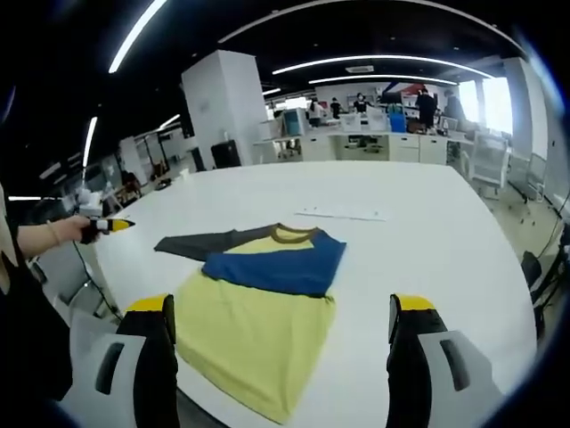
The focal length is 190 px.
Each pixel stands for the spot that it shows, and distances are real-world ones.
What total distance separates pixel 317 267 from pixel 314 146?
88.63 inches

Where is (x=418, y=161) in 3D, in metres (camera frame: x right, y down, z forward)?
(1.658, -0.638, 1.776)

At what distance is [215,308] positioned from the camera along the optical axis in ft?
1.107

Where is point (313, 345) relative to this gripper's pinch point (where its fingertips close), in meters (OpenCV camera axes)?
(0.040, 0.148, 0.111)

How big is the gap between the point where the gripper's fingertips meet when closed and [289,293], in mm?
238

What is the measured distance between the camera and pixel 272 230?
549mm

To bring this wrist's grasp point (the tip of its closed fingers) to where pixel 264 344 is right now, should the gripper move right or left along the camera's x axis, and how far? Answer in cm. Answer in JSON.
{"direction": "left", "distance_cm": 3.8}

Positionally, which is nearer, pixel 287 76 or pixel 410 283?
pixel 410 283

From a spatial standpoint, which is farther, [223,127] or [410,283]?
[223,127]

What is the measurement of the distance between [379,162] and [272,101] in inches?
235.00

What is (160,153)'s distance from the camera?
17.983 ft

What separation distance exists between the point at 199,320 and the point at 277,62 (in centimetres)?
537.1

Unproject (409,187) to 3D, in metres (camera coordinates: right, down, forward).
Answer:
(0.500, -0.105, 0.608)

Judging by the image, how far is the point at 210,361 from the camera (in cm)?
23.0

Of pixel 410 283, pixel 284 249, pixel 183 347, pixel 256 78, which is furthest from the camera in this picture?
pixel 256 78

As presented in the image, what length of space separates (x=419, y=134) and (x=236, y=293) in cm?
241.6

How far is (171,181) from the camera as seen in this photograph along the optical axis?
168.1 centimetres

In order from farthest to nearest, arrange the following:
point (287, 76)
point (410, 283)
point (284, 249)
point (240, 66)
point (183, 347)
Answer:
point (287, 76)
point (240, 66)
point (284, 249)
point (410, 283)
point (183, 347)

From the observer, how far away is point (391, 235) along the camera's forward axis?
418 millimetres

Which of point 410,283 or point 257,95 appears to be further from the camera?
point 257,95

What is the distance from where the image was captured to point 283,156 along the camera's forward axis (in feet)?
12.482

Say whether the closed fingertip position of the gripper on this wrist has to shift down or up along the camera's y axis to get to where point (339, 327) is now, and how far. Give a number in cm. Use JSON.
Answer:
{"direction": "down", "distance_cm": 13.1}

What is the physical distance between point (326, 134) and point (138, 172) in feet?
19.806

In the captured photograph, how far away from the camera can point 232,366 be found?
223mm

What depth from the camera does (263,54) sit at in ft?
10.114

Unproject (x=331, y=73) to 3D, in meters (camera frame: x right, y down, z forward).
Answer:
(1.711, -4.749, 4.887)

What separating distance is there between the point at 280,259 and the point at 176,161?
6417 millimetres
